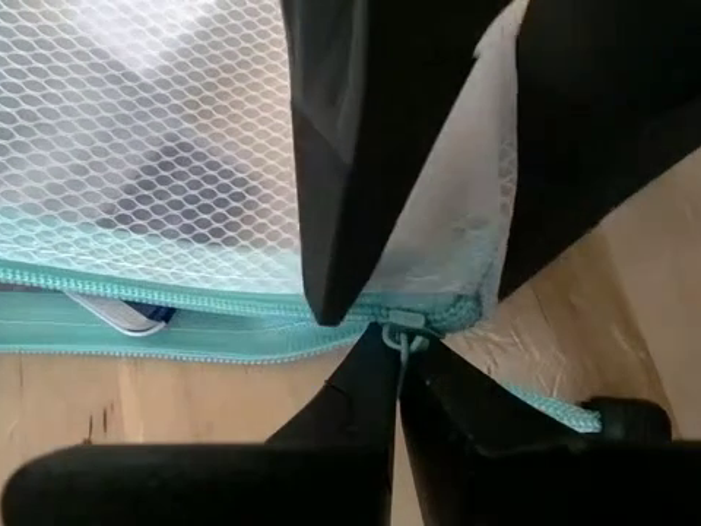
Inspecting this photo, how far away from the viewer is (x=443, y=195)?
3.79 inches

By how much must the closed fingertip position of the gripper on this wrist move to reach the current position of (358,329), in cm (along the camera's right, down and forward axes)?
(-1.0, -0.3, 0.6)

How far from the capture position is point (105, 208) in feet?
0.373

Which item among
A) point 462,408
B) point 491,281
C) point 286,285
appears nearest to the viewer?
point 462,408

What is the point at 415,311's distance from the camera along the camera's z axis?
0.100 m

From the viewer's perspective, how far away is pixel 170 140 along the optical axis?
0.120 metres

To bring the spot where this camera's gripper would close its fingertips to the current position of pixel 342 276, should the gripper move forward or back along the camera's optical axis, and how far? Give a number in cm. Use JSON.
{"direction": "back", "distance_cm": 2.9}

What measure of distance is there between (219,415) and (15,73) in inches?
3.78

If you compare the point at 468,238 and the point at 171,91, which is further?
the point at 171,91

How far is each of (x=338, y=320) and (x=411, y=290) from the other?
0.018m

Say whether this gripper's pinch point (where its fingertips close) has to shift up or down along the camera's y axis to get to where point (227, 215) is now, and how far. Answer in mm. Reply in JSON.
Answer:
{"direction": "up", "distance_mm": 31}

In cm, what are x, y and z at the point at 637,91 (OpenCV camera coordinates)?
(4.4, -2.7, 7.2)

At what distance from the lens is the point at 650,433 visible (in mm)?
112

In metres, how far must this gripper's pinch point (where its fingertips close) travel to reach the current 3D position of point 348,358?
0.027

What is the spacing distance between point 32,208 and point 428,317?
0.304 feet

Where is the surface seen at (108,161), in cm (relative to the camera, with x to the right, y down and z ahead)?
(-5.9, -2.5, 11.5)

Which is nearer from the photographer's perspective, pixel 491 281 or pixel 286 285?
pixel 491 281

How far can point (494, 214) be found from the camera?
9.4 centimetres

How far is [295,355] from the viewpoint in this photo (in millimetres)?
125

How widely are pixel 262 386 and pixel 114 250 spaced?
0.049m

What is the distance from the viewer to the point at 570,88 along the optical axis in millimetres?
80

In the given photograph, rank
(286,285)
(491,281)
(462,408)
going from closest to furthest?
(462,408), (491,281), (286,285)

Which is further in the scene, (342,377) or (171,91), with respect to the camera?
(171,91)

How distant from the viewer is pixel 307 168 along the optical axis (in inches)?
2.91

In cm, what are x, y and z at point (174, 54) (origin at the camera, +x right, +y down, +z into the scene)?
(-4.6, -5.4, 12.4)

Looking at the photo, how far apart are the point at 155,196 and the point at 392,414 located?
83mm

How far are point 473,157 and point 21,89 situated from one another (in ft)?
0.346
